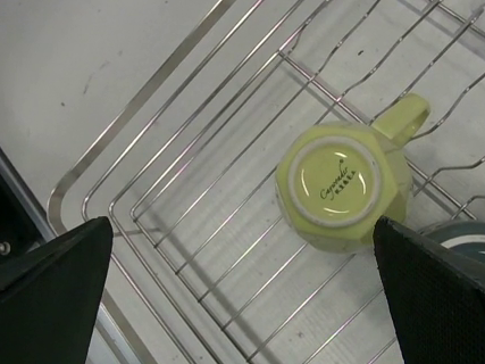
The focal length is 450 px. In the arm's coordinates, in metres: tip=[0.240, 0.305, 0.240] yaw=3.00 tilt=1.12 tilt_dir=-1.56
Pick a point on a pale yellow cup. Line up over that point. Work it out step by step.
Pale yellow cup: pixel (343, 175)
Where the gripper would land: (297, 230)
Gap right in the image ≈ 0.025 m
Gap up in the image ≈ 0.027 m
Image right, in the arm's axes = (cos(yaw), sin(yaw)) = (cos(3.00), sin(3.00)) = (-0.990, 0.141)
Image up, in the arm's axes = (-sin(yaw), cos(yaw)) = (-0.141, -0.990)
Move = gap right × image right + gap up × image up = 0.025 × (-0.990, 0.141) + 0.027 × (-0.141, -0.990) = (-0.029, -0.023) m
Goal = tip + move = (0.240, 0.305) + (-0.029, -0.023) = (0.211, 0.282) m
Length of the move = √((-0.029)² + (-0.023)²) = 0.037 m
Already lined up (within 0.02 m)? 0.037 ≥ 0.02, so no
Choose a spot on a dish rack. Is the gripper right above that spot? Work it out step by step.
Dish rack: pixel (361, 10)
Where the gripper would land: (297, 230)
Gap right in the image ≈ 0.036 m
Gap up in the image ≈ 0.198 m
Image right, in the arm's axes = (cos(yaw), sin(yaw)) = (cos(3.00), sin(3.00)) = (-0.990, 0.141)
Image up, in the arm's axes = (-sin(yaw), cos(yaw)) = (-0.141, -0.990)
Move = gap right × image right + gap up × image up = 0.036 × (-0.990, 0.141) + 0.198 × (-0.141, -0.990) = (-0.064, -0.191) m
Goal = tip + move = (0.240, 0.305) + (-0.064, -0.191) = (0.176, 0.114) m
Length of the move = √((-0.064)² + (-0.191)²) = 0.201 m
Lined up (within 0.02 m)? 0.201 ≥ 0.02, so no
